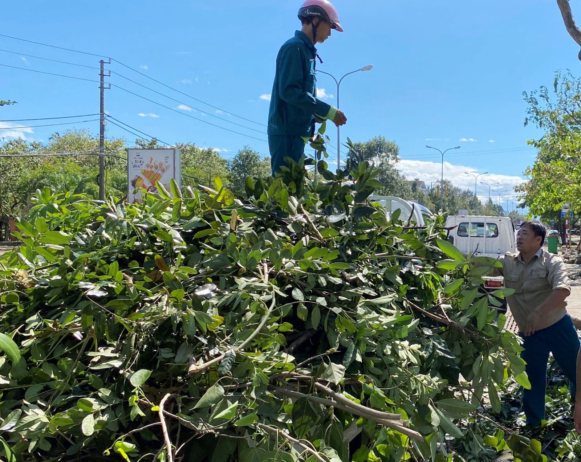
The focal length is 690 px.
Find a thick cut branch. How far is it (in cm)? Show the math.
Position in the image: (351, 411)
Opposite edges: (270, 386), (422, 436)
Apparent span = √((422 - 270)² + (436 - 386)²) = 160 px
Actual span ≈ 95.3 cm
Depth = focal length · actual span / apparent span = 690 · 95.3 / 160 = 411.0 cm
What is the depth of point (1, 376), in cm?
409.9
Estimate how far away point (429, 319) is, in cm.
473.2
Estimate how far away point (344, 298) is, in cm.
436.7
